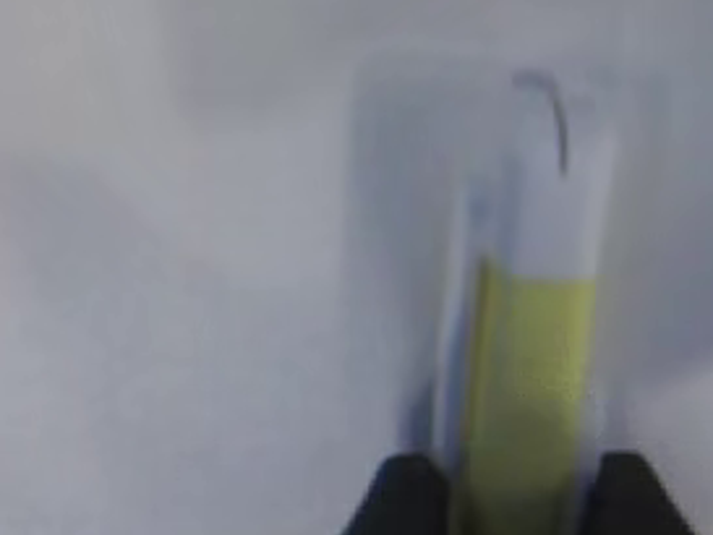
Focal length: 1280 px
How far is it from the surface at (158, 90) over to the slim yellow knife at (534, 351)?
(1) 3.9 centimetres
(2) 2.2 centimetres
1
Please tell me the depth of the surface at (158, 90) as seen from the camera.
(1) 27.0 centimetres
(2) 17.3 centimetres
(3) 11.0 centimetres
3
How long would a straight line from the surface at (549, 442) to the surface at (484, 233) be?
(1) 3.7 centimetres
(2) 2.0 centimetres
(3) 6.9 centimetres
2
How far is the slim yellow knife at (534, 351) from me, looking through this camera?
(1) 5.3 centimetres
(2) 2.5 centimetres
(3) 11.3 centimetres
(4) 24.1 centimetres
3
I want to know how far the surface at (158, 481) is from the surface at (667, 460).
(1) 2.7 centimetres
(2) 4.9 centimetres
2
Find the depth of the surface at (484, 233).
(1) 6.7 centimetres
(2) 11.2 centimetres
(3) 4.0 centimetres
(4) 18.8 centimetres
2
